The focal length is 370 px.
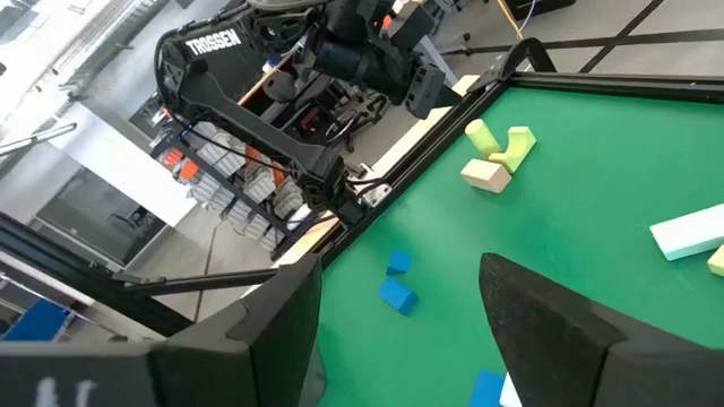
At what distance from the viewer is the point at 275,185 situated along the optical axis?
9.108ft

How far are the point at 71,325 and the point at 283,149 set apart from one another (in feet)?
13.003

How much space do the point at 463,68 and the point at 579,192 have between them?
2743mm

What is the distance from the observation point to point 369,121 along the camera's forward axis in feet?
11.975

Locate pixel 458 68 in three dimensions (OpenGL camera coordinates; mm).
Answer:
(763, 1109, -2941)

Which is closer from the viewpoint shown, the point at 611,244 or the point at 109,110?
the point at 611,244

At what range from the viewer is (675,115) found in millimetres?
384

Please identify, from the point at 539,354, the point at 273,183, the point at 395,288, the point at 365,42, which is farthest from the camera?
the point at 273,183

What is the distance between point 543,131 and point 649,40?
1.726 metres

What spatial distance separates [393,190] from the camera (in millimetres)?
653

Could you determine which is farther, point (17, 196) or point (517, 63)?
point (17, 196)

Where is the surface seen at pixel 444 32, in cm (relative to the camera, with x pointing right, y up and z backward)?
(76.8, 166.5, -349.3)

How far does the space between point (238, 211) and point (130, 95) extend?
2775 millimetres

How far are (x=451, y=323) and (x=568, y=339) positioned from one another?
0.361 metres

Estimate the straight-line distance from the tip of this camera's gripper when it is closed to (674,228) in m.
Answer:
0.306

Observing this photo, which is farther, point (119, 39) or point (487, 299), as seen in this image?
point (119, 39)

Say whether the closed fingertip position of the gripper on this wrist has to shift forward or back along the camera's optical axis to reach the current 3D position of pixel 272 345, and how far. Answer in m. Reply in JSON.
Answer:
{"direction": "back", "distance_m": 0.044}

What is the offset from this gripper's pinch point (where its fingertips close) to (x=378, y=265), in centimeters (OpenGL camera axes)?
(1.2, -7.2, -45.7)

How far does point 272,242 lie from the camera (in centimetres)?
277.2

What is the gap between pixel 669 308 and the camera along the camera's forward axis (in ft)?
0.920

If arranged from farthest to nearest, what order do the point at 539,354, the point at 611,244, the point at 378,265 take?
1. the point at 378,265
2. the point at 611,244
3. the point at 539,354

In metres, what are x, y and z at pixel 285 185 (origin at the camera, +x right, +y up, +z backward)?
(-0.608, 0.159, -2.867)

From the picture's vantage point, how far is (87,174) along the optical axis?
4.295 meters

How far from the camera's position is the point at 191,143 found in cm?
239.1

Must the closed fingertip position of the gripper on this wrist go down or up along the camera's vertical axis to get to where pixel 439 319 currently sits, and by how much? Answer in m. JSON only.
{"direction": "down", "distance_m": 0.111}

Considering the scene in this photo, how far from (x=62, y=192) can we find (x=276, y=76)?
317.8cm

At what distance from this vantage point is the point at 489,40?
9.398 feet
